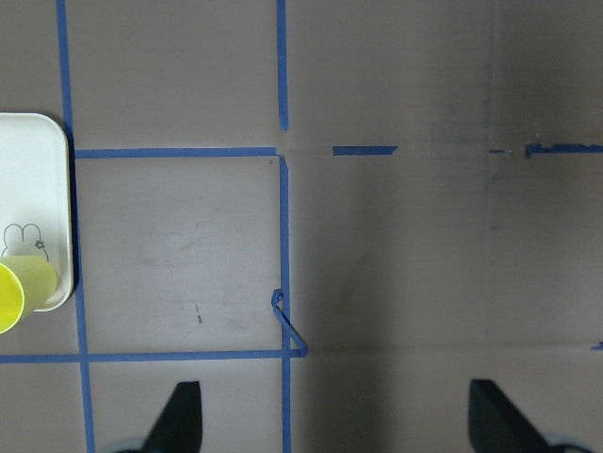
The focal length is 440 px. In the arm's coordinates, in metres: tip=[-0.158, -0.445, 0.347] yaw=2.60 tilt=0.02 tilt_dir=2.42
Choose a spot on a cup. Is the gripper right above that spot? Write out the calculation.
Cup: at (28, 277)
Going straight down, the gripper lands at: (307, 244)
Offset right in the image ≈ -0.284 m
Offset up in the image ≈ -0.019 m
Image right, in the arm's axes = (cos(yaw), sin(yaw)) = (cos(2.60), sin(2.60)) = (-0.857, 0.516)
Image up, in the arm's axes = (-sin(yaw), cos(yaw)) = (-0.516, -0.857)
Move = offset right · image right + offset up · image up = -0.284 · (-0.857, 0.516) + (-0.019) · (-0.516, -0.857) = (0.253, -0.130) m
New position = tip + move = (-0.158, -0.445) + (0.253, -0.130) = (0.095, -0.575) m
Distance to move = √(0.253² + (-0.130)²) = 0.284 m
Lined up (within 0.02 m)? 0.284 ≥ 0.02, so no
